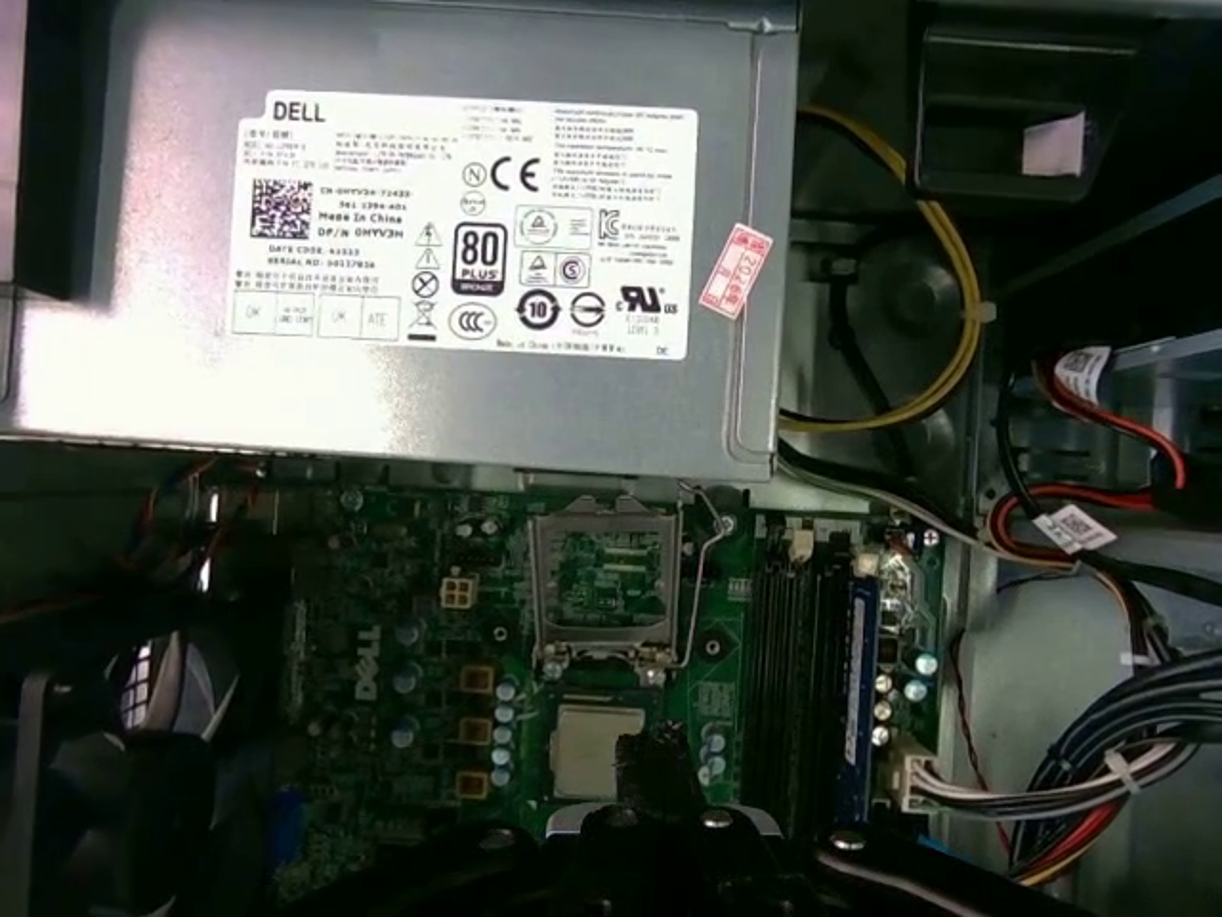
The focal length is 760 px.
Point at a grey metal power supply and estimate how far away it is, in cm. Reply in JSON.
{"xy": [401, 230], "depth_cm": 12.7}
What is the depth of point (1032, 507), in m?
0.205
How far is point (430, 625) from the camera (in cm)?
26.8
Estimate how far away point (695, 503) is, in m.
0.269
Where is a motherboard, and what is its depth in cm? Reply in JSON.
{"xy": [482, 639], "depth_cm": 26.8}
